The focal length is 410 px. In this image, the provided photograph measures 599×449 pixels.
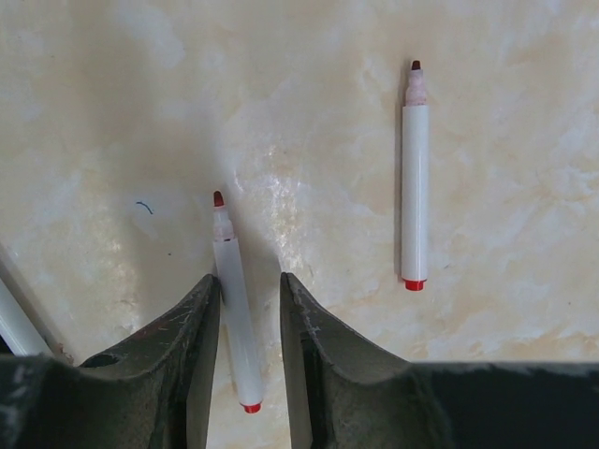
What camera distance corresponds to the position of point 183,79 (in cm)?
13.2

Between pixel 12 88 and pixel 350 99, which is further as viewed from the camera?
pixel 350 99

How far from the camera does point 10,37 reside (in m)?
0.115

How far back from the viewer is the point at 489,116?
16.7cm

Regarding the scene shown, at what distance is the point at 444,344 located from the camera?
18.5cm

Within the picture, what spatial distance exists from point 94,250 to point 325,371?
105 mm

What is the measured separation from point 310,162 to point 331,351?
3.33 inches

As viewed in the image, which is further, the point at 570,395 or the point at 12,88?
the point at 12,88

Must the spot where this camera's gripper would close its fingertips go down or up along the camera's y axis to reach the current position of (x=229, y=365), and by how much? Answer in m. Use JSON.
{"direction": "down", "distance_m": 0.034}

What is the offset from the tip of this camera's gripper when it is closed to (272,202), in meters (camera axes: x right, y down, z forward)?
(0.008, -0.030, 0.002)

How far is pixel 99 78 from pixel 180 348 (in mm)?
95

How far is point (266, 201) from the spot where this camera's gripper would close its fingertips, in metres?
0.031

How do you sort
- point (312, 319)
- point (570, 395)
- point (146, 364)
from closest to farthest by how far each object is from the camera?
point (570, 395) → point (146, 364) → point (312, 319)

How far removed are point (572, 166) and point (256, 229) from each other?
0.138 m

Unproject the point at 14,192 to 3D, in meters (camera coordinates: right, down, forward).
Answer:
(-0.094, -0.011, 0.124)

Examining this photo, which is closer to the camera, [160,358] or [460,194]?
[160,358]

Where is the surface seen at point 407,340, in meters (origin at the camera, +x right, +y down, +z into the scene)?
(0.046, 0.050, 0.179)

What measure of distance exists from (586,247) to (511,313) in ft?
0.150

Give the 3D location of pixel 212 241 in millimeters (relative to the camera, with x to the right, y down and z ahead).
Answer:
(-32, 6, 146)

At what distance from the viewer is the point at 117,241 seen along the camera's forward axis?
137 mm

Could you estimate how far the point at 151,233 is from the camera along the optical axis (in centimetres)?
13.9

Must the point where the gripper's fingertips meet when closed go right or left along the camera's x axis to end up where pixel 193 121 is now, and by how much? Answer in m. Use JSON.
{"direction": "left", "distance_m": 0.018}

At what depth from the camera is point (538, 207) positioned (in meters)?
0.183

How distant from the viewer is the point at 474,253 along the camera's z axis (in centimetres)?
17.9

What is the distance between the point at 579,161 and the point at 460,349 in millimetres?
96

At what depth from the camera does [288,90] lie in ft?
0.468

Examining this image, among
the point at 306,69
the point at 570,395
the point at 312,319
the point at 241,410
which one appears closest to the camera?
the point at 570,395
